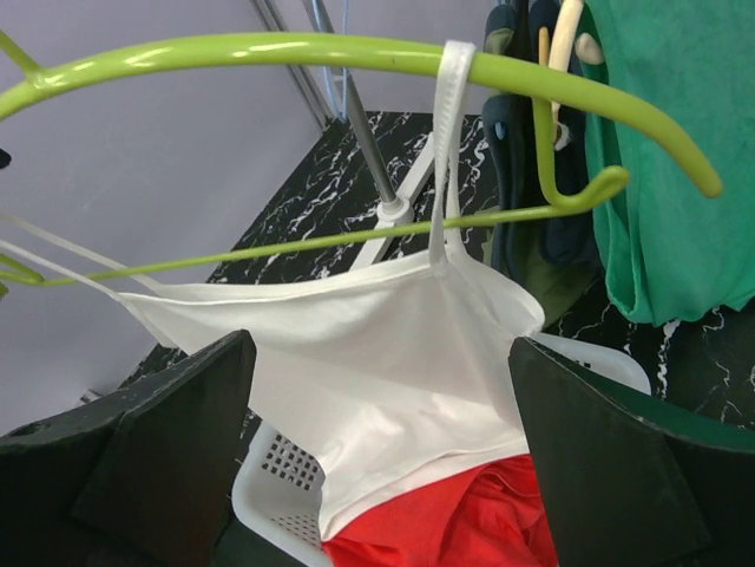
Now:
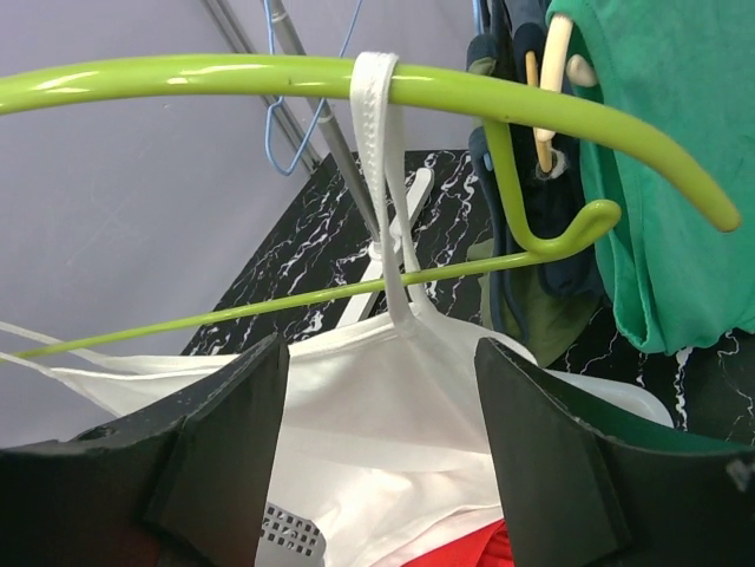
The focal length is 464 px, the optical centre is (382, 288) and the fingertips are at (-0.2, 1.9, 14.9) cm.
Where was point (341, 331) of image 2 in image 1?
[368, 270]
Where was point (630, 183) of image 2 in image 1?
[629, 160]
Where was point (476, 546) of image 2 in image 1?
[460, 485]
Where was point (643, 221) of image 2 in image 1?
[639, 196]
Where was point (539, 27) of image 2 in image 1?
[553, 3]
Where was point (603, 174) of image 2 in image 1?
[605, 149]
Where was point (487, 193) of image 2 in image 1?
[497, 160]
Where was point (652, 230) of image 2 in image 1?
[647, 206]
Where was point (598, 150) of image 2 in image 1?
[602, 126]
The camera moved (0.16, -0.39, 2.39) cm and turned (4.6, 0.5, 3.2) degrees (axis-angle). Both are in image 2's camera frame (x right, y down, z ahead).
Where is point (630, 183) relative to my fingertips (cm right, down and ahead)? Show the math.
In image 1: (629, 160)
Lens distortion: small
Without the rotation = (629, 160) rotated by (-4.6, -0.5, -3.2) degrees = (613, 187)
Disparity in x = 613 - 630 = -17 px
Pixels from centre = 613 - 382 = 231 px
Depth = (focal length * move right - pixels from centre * move ahead) / disparity = (464 * 0.16 - 231 * 2.39) / (-17) = (74.24 - 552.09) / (-17) = -477.85 / (-17) = 28.1 cm
Right of the camera: about 15.2 cm
Down from the camera: about -6.4 cm
From the fingertips = (right, down, depth) - fingertips = (15.2, -6.4, 28.1) - (-0.2, 1.9, 14.9) = (15.4, -8.3, 13.2) cm
Between the fingers? no
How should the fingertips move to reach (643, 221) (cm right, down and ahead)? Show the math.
In image 1: (639, 196)
Lens distortion: small
Without the rotation = (639, 196) rotated by (-4.6, -0.5, -3.2) degrees = (626, 221)
Disparity in x = 626 - 643 = -17 px
Pixels from centre = 626 - 382 = 244 px
Depth = (focal length * move right - pixels from centre * move ahead) / disparity = (464 * 0.16 - 244 * 2.39) / (-17) = (74.24 - 583.16) / (-17) = -508.92 / (-17) = 29.9 cm
Right of the camera: about 17.0 cm
Down from the camera: about -4.4 cm
From the fingertips = (right, down, depth) - fingertips = (17.0, -4.4, 29.9) - (-0.2, 1.9, 14.9) = (17.2, -6.3, 15.0) cm
Between the fingers? no
